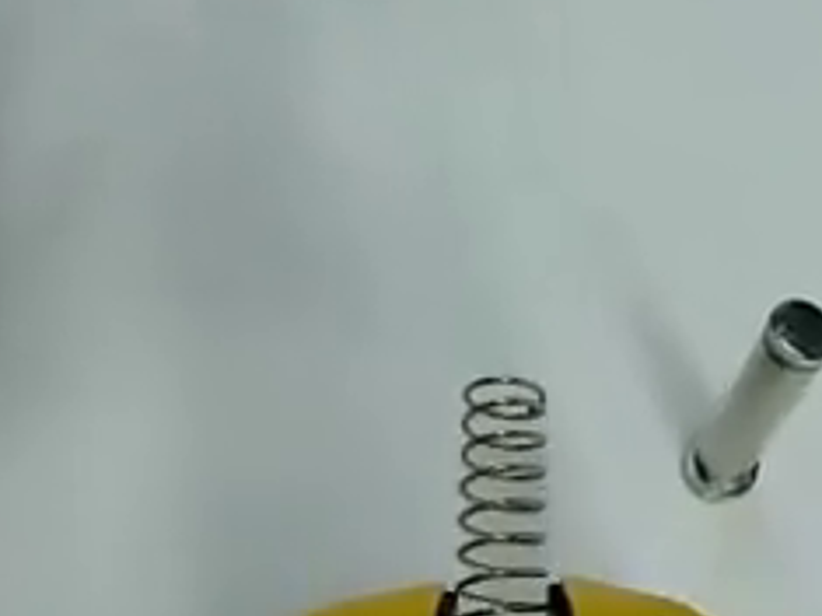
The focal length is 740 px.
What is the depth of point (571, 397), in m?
0.165
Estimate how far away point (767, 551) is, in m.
0.140
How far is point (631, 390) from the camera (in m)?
0.165
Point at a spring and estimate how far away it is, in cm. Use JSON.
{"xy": [498, 470], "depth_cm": 15.5}
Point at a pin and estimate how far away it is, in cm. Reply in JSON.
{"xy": [764, 397], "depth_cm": 11.5}
